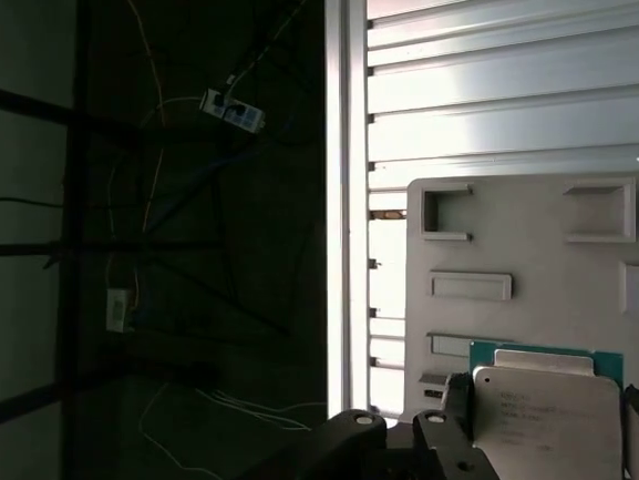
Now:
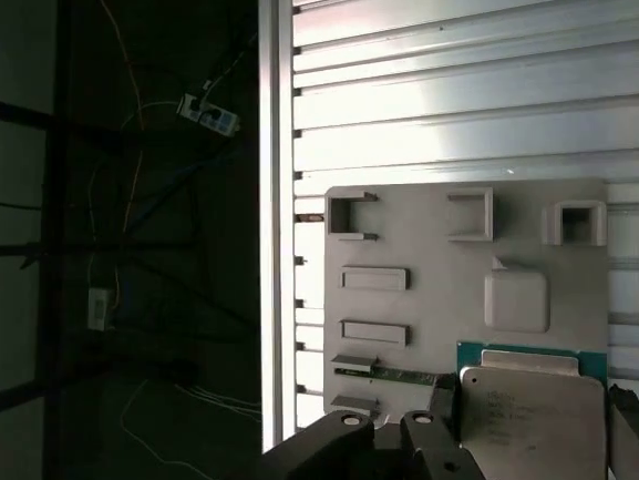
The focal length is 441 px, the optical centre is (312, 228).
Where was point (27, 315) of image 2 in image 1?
[45, 315]
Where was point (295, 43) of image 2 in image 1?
[368, 16]
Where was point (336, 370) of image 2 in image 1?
[426, 393]
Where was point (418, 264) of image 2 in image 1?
[526, 269]
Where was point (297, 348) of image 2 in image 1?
[370, 364]
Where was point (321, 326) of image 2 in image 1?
[402, 339]
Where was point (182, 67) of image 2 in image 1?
[204, 62]
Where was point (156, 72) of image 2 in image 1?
[178, 68]
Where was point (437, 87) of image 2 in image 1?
[549, 60]
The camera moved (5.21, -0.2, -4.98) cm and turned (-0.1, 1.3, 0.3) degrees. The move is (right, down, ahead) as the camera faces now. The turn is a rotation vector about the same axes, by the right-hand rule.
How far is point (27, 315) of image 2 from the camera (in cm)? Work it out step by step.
Same point in image 1: (45, 315)
Lens distortion: small
Corrected for the turn = (45, 315) rotated by (0.1, -1.3, -0.3) degrees = (32, 317)
Shift in x = 32 − 27 = 5 px, too small to triangulate
Estimated depth ≈ 159.2 cm
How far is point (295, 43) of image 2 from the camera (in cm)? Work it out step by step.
Same point in image 1: (368, 16)
Lens distortion: small
Corrected for the turn = (368, 16) rotated by (0.1, -1.3, -0.3) degrees = (357, 15)
Shift in x = 357 − 295 = 62 px
Pixels from centre = 357 − 312 = 45 px
Depth = (focal length × move right − pixels from centre × move ahead) ÷ shift = (441 × 5.21 − 45 × (-4.98)) ÷ 62 = (2297.61 − (-224.1)) ÷ 62 = 2521.71 ÷ 62 = 40.7 cm
